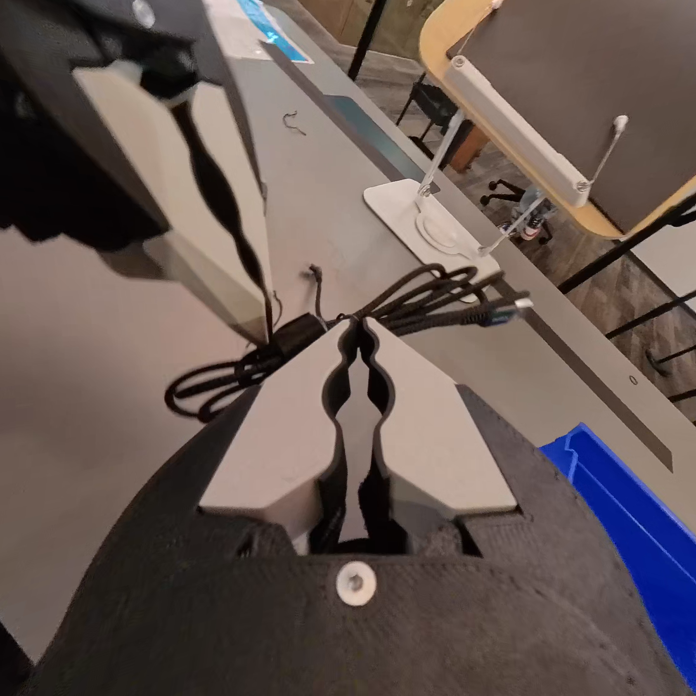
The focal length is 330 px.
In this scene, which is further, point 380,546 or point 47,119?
point 380,546

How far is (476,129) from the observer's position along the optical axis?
2.397m

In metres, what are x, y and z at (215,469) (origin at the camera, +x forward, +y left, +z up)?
(0.071, 0.028, -0.026)

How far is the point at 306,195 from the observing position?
42.4cm

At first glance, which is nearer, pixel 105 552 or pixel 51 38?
pixel 105 552

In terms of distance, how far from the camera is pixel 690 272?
132.87 inches

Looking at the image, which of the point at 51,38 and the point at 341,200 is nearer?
the point at 51,38

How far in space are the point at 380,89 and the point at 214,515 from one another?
3510 mm

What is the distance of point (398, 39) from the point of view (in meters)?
3.311

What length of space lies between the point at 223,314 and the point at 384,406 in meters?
0.077

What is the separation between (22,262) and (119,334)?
0.080 meters

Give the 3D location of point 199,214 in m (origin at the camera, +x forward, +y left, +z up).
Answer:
(0.118, 0.051, 0.046)

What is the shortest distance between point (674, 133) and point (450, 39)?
0.263m

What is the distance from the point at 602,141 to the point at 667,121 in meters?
0.067

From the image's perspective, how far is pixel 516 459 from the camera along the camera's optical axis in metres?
0.072

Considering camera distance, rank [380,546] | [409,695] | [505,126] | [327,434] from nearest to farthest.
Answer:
[409,695], [327,434], [380,546], [505,126]

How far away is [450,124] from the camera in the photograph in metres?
0.416

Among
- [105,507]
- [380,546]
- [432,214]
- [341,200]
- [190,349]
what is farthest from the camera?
[432,214]

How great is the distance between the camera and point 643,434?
492mm

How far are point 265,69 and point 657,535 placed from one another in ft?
2.502

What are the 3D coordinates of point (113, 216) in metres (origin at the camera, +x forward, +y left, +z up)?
(0.109, 0.074, 0.041)

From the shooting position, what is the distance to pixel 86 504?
7.41 inches

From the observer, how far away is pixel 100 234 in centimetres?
11.5
